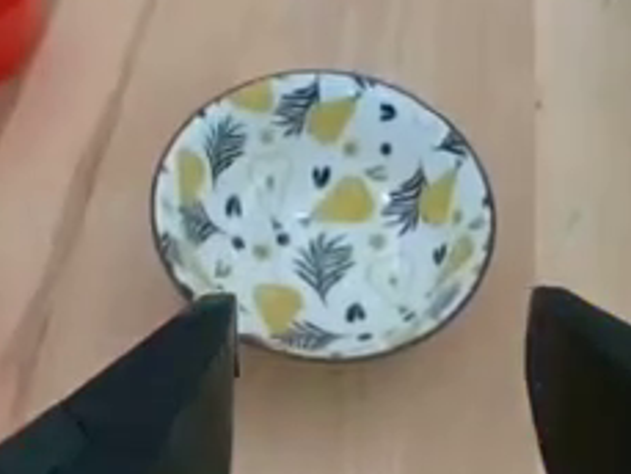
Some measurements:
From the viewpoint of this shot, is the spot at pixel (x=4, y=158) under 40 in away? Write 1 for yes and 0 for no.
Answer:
1
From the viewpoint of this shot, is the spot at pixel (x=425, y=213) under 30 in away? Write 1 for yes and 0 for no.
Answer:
1
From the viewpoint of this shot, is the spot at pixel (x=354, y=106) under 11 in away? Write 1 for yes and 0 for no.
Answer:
0
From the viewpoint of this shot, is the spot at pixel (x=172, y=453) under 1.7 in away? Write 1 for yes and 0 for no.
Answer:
0
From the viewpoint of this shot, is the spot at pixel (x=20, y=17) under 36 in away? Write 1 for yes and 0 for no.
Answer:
1
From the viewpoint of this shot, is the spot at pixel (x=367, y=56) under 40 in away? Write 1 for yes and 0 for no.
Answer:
1
